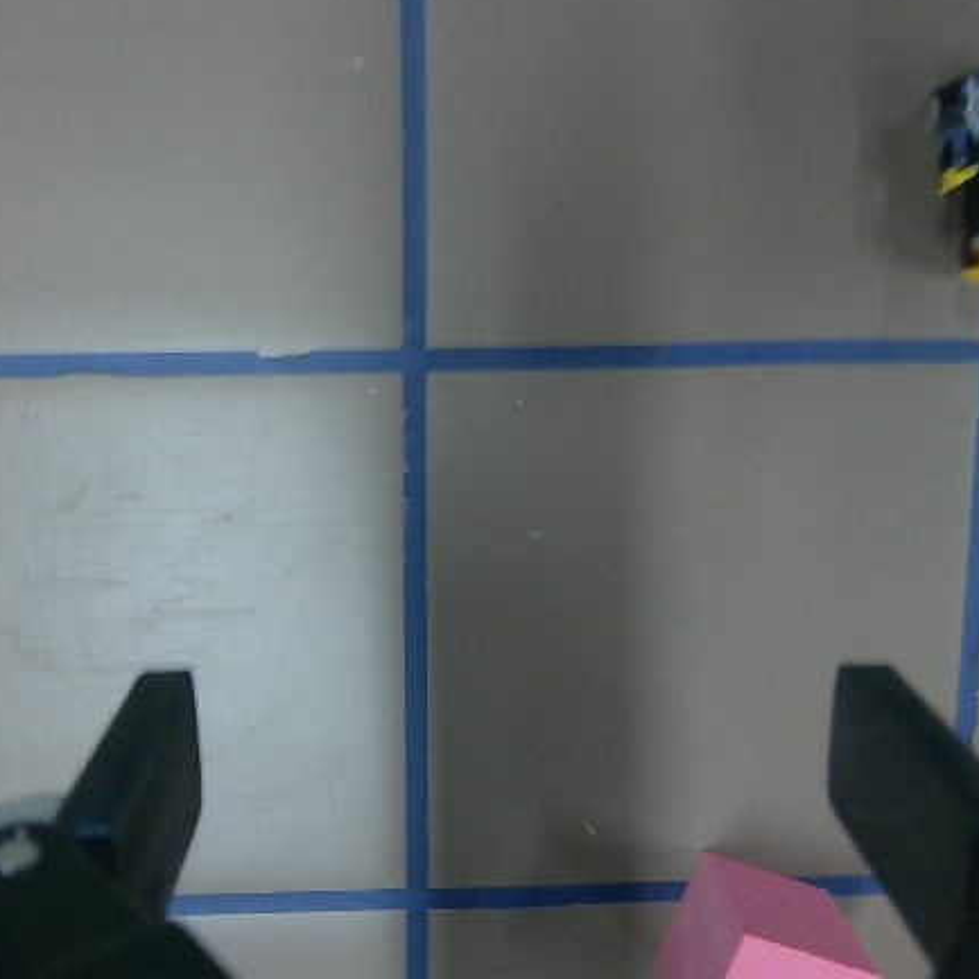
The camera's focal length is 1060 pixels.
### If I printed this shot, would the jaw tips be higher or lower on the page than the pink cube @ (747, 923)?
higher

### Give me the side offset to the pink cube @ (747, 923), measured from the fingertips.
4.1 inches right

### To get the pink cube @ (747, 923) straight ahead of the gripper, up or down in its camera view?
down

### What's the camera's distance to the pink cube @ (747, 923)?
16.3 inches

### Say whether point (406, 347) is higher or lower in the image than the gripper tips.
higher

